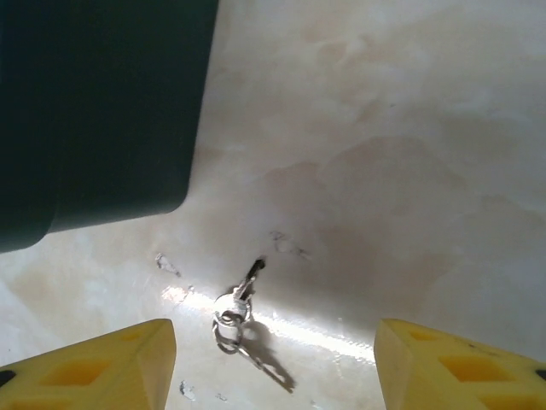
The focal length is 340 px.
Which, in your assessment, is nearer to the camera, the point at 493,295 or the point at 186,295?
the point at 493,295

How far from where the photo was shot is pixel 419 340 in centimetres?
7.6

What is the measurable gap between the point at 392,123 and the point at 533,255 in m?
0.06

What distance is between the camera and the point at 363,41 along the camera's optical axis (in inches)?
4.24

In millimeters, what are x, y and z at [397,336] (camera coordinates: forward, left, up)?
(78, -29, -30)

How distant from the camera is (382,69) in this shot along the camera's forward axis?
0.351 feet

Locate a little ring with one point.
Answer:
(227, 311)

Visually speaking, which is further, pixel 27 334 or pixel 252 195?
pixel 27 334

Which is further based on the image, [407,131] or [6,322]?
[6,322]

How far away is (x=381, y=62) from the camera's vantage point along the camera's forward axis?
107mm

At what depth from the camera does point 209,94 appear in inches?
4.92

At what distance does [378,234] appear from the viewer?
112mm

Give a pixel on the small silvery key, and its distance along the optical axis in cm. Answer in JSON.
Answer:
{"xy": [249, 279], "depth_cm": 12.7}

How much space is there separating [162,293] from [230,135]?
0.233 feet

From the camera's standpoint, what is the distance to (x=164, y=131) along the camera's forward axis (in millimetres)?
108

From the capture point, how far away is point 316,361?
123 millimetres

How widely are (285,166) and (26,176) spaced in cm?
7.6

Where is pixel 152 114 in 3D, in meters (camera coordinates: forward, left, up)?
(0.100, 0.036, 0.028)

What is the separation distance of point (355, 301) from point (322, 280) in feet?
0.04
